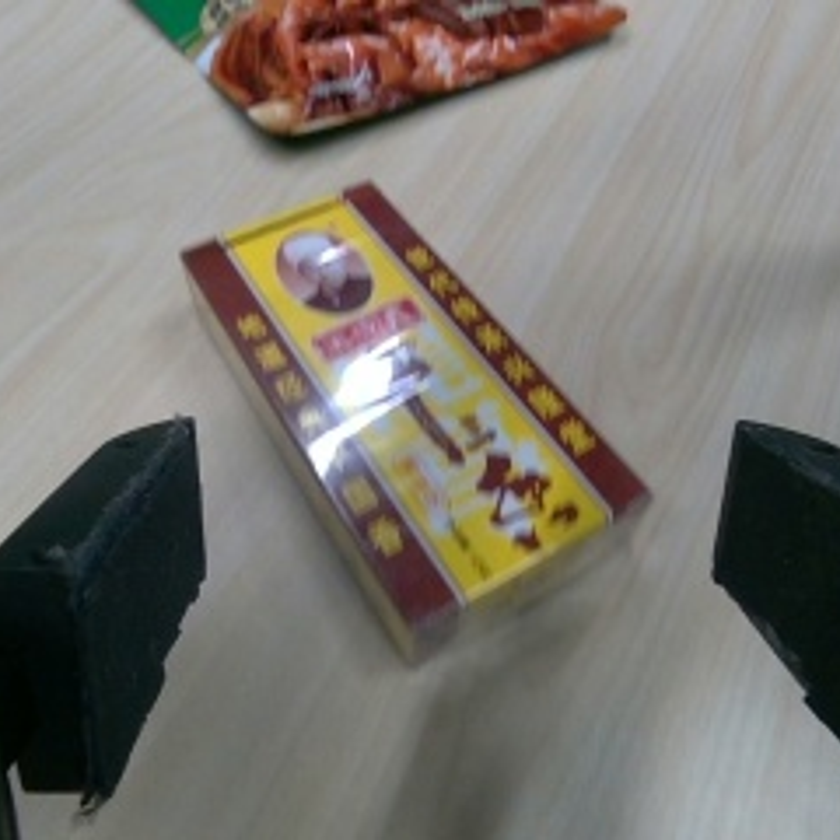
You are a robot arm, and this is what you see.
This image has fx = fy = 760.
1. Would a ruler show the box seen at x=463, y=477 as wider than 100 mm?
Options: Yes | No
No
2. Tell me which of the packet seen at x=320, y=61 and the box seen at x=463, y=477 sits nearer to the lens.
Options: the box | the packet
the box
